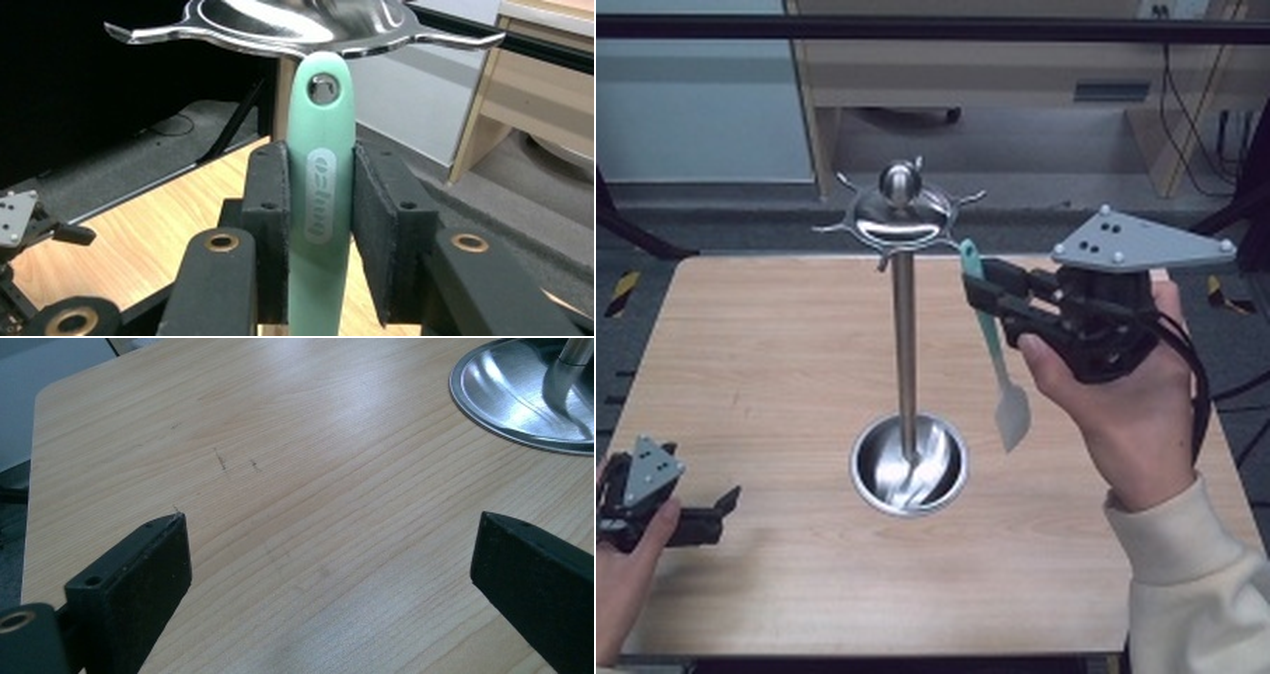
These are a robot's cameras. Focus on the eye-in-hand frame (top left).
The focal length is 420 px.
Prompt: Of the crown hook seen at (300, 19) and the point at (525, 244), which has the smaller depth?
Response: The crown hook seen at (300, 19)

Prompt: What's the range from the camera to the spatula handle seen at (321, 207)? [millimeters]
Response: About 107 mm

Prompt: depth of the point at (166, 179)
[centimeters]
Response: About 164 cm

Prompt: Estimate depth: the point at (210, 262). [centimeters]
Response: About 6 cm

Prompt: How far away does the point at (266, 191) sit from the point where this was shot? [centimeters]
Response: About 8 cm

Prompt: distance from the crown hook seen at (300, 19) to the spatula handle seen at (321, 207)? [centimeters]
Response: About 6 cm

